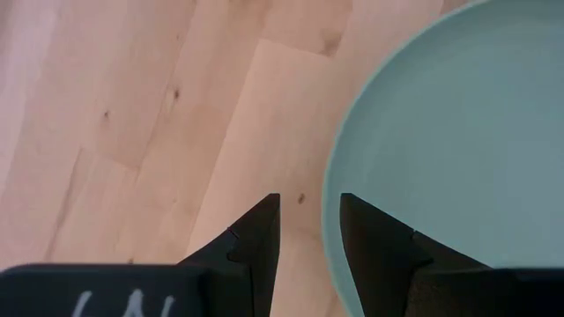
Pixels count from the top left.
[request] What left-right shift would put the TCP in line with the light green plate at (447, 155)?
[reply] 7.8 cm to the right.
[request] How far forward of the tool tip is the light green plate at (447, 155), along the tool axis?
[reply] 4.9 cm.
